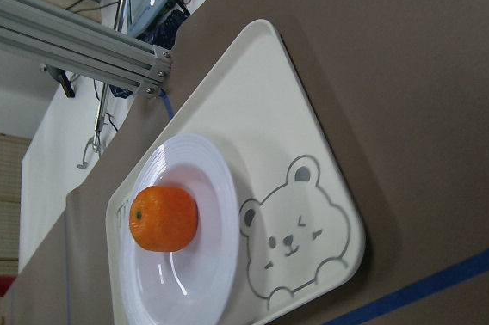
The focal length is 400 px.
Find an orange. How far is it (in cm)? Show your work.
Position in the image: (164, 217)
Endpoints: (129, 218), (198, 218)
Size in the image = 198 − 129 = 69 px
Actual size ≈ 7.1 cm
Distance = focal length × actual size ÷ size in the image = 400 × 7.1 ÷ 69 = 41.2 cm
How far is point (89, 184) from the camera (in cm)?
69.5
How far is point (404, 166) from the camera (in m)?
0.260
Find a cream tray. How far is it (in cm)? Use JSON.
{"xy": [270, 94], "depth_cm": 37.0}
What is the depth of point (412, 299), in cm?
24.4
